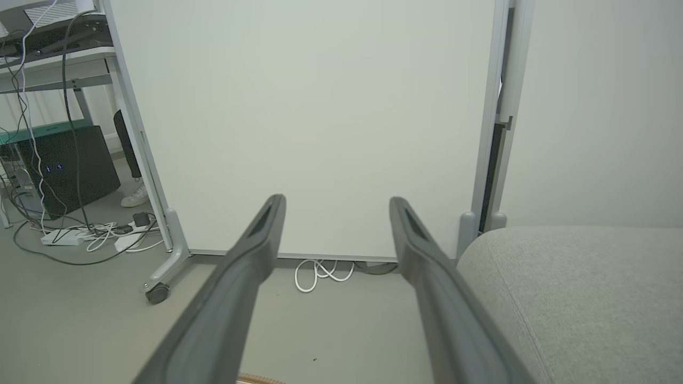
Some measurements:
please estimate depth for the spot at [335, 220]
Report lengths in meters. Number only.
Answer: 0.805
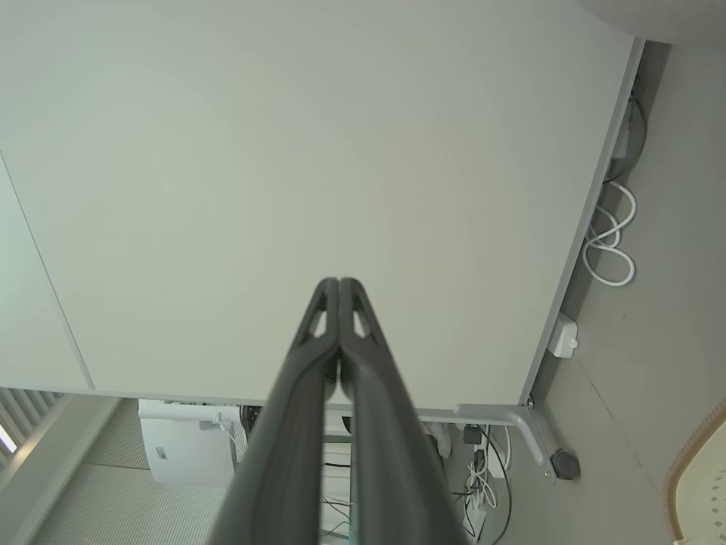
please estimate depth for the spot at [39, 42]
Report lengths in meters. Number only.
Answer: 0.565
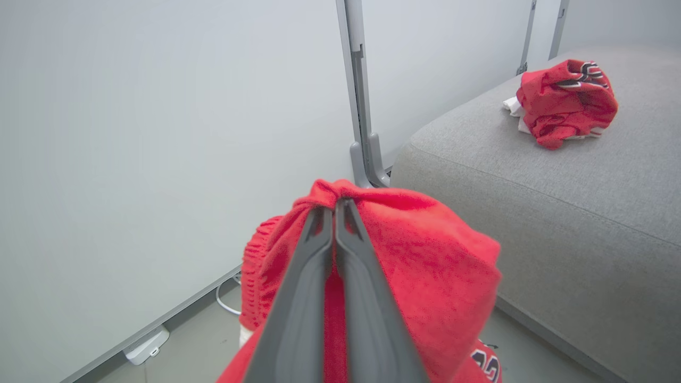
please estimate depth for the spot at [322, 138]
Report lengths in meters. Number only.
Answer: 0.718
